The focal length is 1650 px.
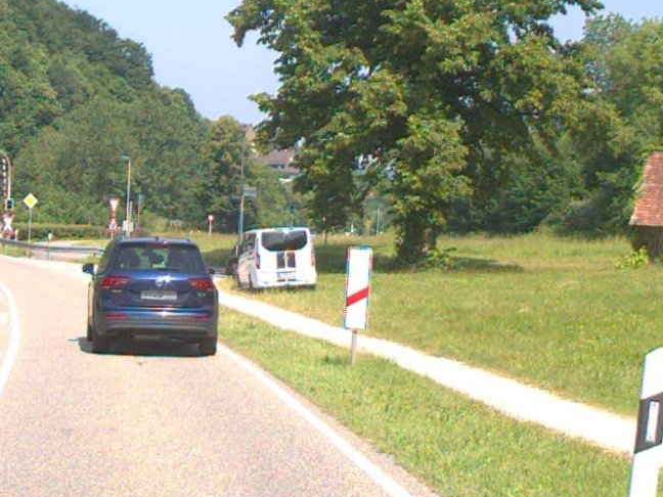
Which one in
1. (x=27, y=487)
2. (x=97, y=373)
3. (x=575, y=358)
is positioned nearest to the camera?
(x=27, y=487)

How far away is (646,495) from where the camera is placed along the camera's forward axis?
10005 millimetres

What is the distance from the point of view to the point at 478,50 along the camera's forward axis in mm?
62986

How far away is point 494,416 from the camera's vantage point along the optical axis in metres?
15.7

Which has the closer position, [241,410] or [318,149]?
[241,410]

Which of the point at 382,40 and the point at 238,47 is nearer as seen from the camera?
the point at 382,40

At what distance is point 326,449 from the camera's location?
13.0 m

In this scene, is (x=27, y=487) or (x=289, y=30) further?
(x=289, y=30)

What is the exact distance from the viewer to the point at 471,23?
190 ft

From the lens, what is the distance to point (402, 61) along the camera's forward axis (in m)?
61.8

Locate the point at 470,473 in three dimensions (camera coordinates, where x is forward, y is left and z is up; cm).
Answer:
(1126, -93, -145)

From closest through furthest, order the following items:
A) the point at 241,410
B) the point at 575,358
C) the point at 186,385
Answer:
the point at 241,410
the point at 186,385
the point at 575,358

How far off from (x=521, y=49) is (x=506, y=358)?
37905 mm

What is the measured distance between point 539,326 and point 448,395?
39.7 ft

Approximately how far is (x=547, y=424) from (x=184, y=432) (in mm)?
3682

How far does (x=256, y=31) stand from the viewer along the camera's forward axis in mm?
65227

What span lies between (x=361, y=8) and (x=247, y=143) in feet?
22.0

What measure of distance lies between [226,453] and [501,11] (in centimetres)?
5038

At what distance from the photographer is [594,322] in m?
30.2

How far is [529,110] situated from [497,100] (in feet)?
11.2

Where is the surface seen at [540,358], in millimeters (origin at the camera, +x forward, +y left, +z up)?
(24184, -2997, -1513)

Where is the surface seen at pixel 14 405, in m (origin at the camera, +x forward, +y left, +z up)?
(15.77, 3.06, -1.45)

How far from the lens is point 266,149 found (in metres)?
64.1
